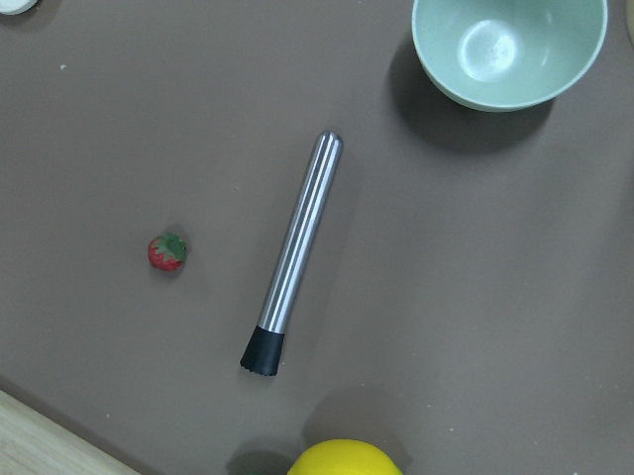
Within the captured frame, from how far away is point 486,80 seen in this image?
0.370 metres

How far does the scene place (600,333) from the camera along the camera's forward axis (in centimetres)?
35.3

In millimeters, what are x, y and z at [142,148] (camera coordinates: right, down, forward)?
(-162, -81, 423)

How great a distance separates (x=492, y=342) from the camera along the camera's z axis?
0.365m

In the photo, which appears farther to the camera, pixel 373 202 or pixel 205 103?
pixel 205 103

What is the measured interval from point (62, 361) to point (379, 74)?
387 mm

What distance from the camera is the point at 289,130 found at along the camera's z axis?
40.1 cm

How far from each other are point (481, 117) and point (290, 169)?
6.52 inches

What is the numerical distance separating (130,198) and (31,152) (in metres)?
0.117

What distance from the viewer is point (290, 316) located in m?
0.392

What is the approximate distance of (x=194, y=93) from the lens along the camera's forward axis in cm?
41.8

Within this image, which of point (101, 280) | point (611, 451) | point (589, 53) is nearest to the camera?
point (589, 53)

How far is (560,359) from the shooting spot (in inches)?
14.04

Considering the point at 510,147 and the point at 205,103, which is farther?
the point at 205,103

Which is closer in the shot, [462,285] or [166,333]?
[462,285]

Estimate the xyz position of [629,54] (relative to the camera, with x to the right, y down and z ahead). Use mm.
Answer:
(250, -145, 363)

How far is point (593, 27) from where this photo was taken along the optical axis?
32.1 centimetres

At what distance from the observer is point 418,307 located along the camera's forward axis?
0.376m

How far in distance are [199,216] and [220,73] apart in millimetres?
131

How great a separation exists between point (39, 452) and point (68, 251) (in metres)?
0.180

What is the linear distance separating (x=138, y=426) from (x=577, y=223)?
0.410 m

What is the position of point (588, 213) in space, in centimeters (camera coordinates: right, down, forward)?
(21.5, -1.8, 36.0)

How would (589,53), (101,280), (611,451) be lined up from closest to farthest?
(589,53), (611,451), (101,280)
